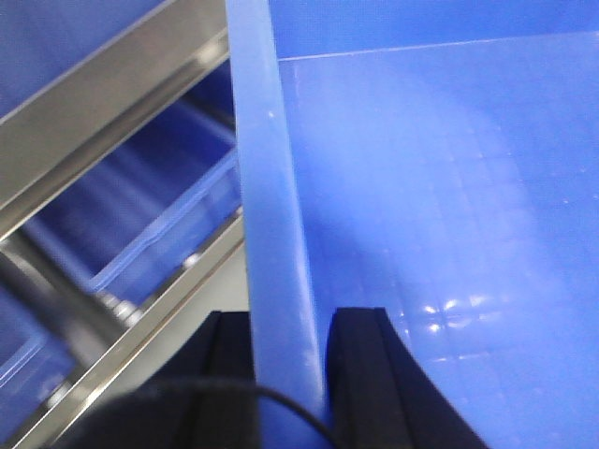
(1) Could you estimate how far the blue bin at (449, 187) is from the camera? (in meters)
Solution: Depth: 0.294 meters.
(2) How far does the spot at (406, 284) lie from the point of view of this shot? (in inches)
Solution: The depth is 10.4 inches.
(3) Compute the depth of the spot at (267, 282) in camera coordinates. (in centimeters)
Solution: Around 11.3 centimeters.
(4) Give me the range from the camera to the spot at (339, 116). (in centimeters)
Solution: Roughly 31.8 centimeters from the viewpoint.
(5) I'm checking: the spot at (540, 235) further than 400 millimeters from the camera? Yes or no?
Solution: no
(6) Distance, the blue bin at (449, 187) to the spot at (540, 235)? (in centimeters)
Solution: That's roughly 6.1 centimeters.
